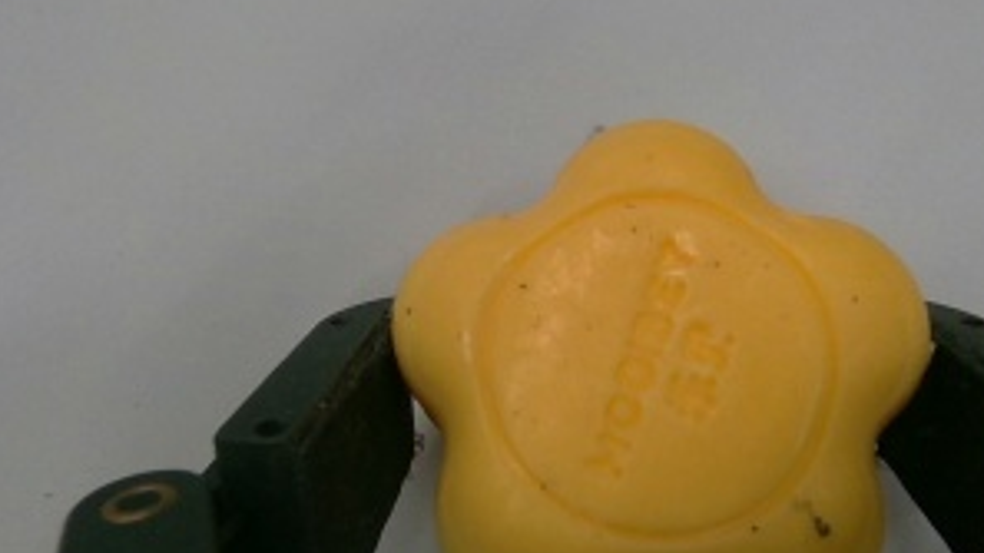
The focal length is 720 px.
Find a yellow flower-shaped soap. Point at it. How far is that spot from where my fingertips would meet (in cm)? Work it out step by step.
Where the fingertips would meet: pixel (631, 352), depth: about 11.4 cm
Yellow flower-shaped soap: pixel (664, 346), depth: about 7.3 cm
Forward = object depth - fingertip depth = 7.3 - 11.4 = -4.1 cm
Right of the fingertips: about 0.0 cm
Down from the fingertips: about -0.3 cm
Total distance = sqrt(forward^2 + right^2 + down^2) = sqrt((-4.1)^2 + 0.0^2 + (-0.3)^2) = 4.1 cm
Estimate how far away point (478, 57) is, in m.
0.14
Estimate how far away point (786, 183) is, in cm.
12.8
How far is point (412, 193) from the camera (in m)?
0.13
